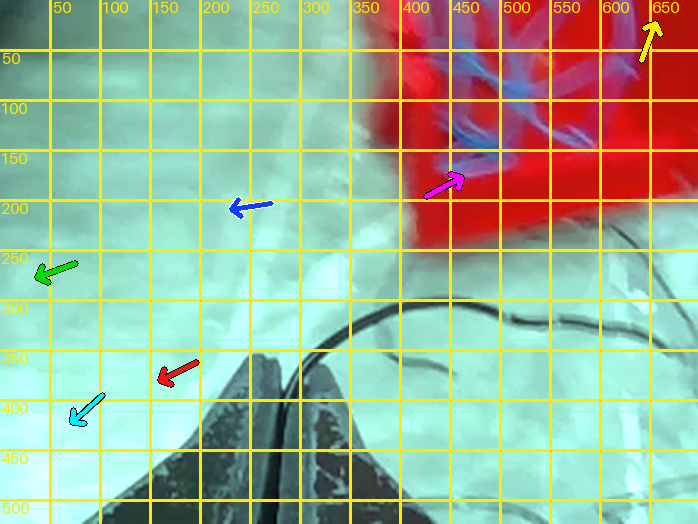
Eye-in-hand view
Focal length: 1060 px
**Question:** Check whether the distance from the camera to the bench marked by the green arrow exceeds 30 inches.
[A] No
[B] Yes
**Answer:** [A]

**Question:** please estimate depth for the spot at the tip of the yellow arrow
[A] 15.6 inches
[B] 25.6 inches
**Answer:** [A]

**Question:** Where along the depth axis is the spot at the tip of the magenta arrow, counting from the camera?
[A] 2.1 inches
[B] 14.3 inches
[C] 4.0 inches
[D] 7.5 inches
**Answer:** [B]

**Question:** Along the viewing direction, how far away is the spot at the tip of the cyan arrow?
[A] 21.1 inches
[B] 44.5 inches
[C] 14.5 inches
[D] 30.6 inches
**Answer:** [C]

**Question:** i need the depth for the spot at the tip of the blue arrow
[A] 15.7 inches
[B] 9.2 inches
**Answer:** [A]

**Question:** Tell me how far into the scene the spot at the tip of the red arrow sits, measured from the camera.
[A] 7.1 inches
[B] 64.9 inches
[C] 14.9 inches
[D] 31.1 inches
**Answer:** [C]

